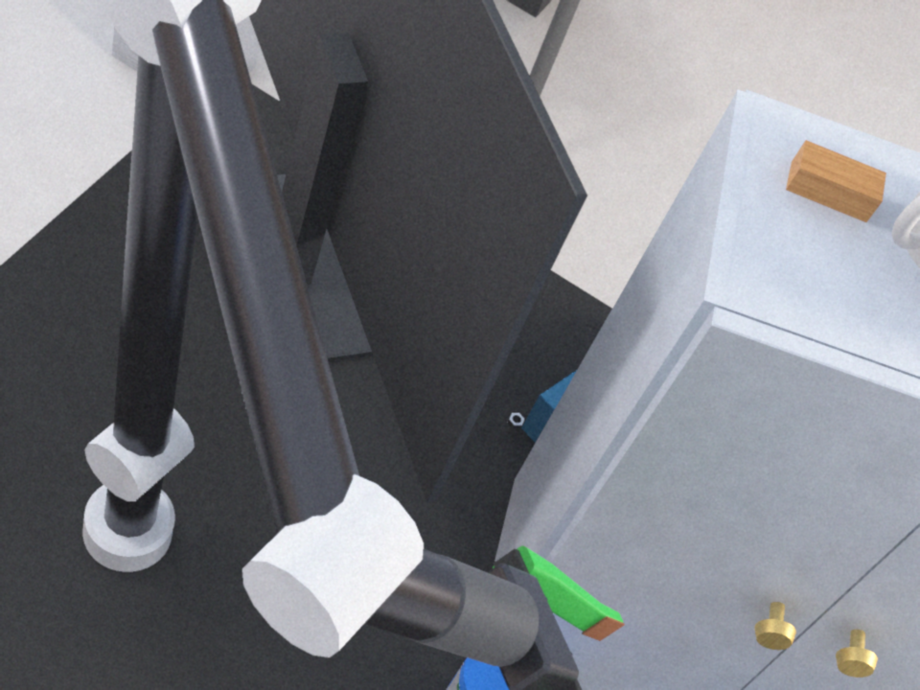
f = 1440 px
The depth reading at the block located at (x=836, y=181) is 849 mm.
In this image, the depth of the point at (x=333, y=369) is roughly 1319 mm.
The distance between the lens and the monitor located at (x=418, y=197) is 1085 mm.
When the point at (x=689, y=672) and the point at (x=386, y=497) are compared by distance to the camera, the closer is the point at (x=386, y=497).
